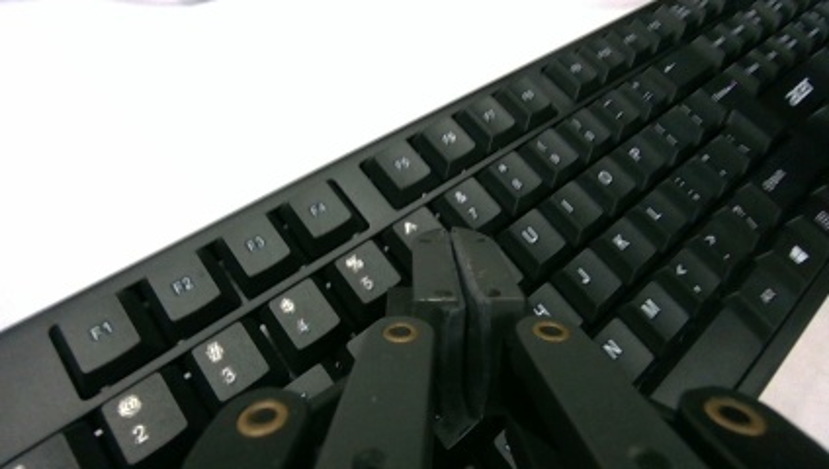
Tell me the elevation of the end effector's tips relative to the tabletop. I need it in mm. 24
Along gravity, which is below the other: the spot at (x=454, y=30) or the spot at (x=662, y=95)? spot at (x=454, y=30)
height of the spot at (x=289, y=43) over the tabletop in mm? 0
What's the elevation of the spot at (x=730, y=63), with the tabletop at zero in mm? 19
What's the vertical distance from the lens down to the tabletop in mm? 125
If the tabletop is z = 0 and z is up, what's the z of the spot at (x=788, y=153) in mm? 20
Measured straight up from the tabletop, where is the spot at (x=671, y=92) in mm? 22
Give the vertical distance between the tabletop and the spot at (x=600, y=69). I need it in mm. 22
